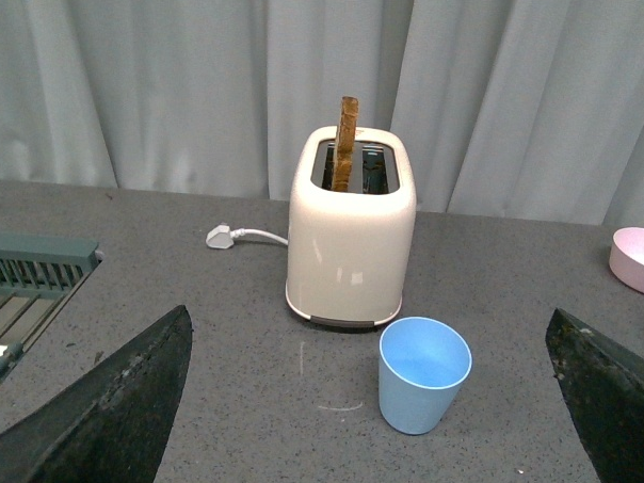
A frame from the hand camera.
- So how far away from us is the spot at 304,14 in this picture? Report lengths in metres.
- It's roughly 0.572 metres from the lens.
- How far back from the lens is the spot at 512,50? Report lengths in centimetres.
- I'd say 55.6 centimetres.
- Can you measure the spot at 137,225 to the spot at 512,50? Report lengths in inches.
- About 23.2 inches, straight-line.
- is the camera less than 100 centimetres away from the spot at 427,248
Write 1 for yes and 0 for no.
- 1
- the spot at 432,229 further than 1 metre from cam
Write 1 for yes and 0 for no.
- 0
